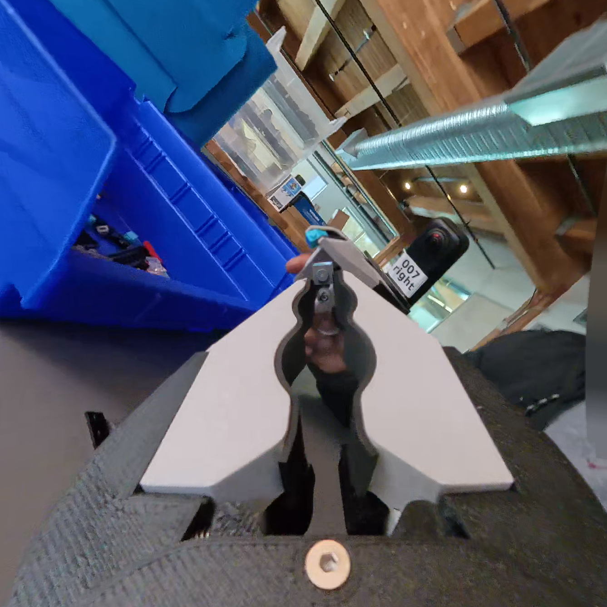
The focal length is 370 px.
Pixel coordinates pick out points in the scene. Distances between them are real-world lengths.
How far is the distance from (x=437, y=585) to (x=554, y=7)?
3.871 m

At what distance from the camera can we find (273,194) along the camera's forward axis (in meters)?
1.656

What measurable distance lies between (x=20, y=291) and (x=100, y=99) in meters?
0.327

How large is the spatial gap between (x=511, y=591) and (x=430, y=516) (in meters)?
0.014

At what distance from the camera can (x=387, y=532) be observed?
0.270m

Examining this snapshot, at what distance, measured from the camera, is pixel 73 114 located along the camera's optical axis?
0.152 m

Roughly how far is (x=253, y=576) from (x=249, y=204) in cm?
60.6

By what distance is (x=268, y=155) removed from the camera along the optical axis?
1.653 m

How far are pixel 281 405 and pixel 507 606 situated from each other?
0.050m

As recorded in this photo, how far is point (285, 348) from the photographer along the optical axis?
0.097m

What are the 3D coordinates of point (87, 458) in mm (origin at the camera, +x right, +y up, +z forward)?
(-90, -66, 159)

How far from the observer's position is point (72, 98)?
0.153 m

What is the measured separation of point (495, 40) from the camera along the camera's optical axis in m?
3.309

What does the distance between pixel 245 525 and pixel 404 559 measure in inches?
0.98

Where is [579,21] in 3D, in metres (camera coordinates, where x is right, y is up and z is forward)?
(1.981, 2.005, 2.572)

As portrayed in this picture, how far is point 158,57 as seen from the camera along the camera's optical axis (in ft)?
1.552

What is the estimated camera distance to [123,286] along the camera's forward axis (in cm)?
18.8

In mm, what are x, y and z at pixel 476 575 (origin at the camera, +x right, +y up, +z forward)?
(23, -37, 46)
